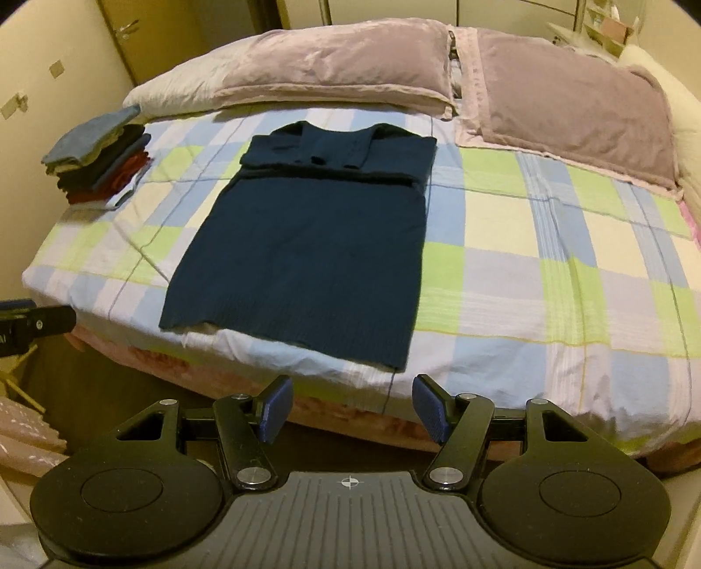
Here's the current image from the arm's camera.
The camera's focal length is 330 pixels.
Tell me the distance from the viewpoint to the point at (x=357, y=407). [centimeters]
Around 48.4 centimeters.
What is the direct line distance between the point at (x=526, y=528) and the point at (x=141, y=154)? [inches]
Approximately 43.1 inches.
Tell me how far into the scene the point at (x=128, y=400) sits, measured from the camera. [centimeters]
About 98.9 centimeters from the camera.
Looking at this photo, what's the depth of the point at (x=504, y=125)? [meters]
About 0.658 meters.
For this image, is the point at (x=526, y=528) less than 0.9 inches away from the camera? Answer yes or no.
No.
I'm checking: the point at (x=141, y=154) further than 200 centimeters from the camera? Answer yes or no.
No.
